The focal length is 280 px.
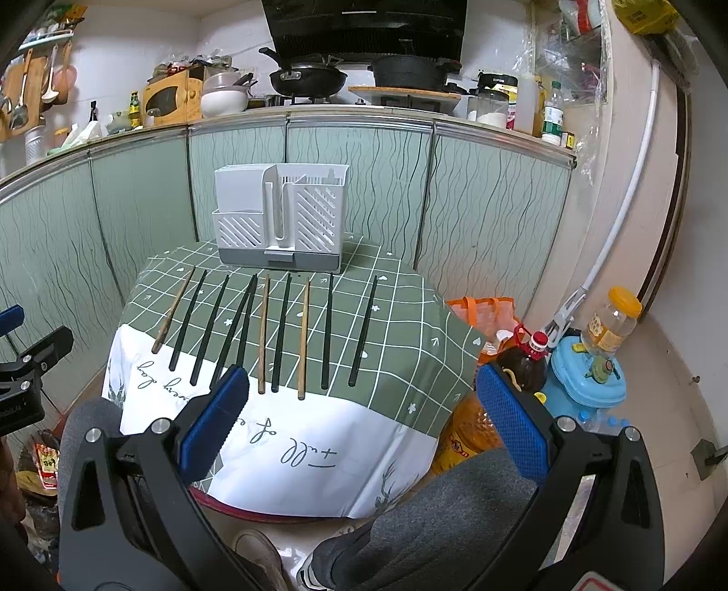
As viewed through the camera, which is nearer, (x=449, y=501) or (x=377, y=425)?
(x=449, y=501)

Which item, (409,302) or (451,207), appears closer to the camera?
(409,302)

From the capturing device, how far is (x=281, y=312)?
392 millimetres

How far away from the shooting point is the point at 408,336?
0.37 m

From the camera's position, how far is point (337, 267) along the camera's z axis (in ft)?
1.62

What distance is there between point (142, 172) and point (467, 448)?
3.943 ft

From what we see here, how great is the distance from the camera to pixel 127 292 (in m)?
0.71

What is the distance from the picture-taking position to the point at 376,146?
72.8 cm

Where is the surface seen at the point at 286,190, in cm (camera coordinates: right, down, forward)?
(-12.0, -16.3, 42.2)

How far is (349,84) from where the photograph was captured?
1093mm

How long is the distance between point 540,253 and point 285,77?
3.565 feet

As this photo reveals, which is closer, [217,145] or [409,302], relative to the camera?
[409,302]

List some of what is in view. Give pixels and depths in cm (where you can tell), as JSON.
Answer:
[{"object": "oil bottle", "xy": [523, 355], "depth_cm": 58.7}, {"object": "green checked tablecloth", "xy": [410, 328], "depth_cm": 38.5}, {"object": "blue container", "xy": [585, 382], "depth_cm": 51.9}, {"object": "yellow-lidded jar", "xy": [612, 318]}, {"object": "white slotted utensil holder", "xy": [280, 218], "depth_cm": 45.5}]

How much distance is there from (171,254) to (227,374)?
0.57 meters

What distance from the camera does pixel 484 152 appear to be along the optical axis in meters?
0.65

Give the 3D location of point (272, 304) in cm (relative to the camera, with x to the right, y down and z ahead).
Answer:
(-13.4, 2.1, 41.0)

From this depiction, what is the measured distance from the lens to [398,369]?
1.062ft

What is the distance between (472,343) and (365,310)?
0.604 ft
